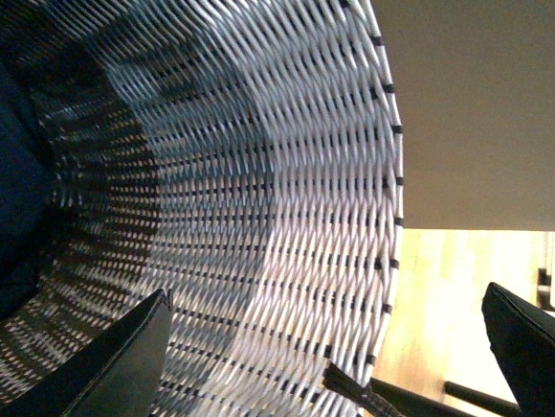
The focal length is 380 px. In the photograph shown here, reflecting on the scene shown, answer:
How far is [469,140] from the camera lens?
363 millimetres

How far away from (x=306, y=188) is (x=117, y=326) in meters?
0.251

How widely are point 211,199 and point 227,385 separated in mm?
169

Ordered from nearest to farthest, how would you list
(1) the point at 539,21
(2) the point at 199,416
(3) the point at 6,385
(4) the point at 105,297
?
1. (1) the point at 539,21
2. (2) the point at 199,416
3. (3) the point at 6,385
4. (4) the point at 105,297

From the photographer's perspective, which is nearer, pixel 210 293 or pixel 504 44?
pixel 504 44

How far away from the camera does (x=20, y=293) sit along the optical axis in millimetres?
398

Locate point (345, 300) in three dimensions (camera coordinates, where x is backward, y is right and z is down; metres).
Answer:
(-0.290, 0.052, 0.070)

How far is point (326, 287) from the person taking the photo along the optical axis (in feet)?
0.990

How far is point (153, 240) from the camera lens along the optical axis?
40.8 cm

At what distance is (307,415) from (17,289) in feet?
1.070

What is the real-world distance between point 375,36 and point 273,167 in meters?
0.137

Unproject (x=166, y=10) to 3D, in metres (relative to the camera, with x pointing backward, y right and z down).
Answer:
(-0.289, -0.084, -0.150)

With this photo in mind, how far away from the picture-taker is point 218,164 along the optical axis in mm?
369

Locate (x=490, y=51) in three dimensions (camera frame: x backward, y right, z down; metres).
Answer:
(-0.262, 0.149, -0.110)

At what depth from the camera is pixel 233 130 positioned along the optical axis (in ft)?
1.140

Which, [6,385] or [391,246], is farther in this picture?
[6,385]

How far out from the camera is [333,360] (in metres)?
0.272

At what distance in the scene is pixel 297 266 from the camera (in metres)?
0.320

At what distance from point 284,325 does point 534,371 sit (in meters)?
0.236

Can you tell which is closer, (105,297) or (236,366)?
(236,366)

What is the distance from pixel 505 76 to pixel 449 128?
77mm

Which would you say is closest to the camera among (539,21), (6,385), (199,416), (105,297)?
(539,21)

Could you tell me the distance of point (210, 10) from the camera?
10.90 inches
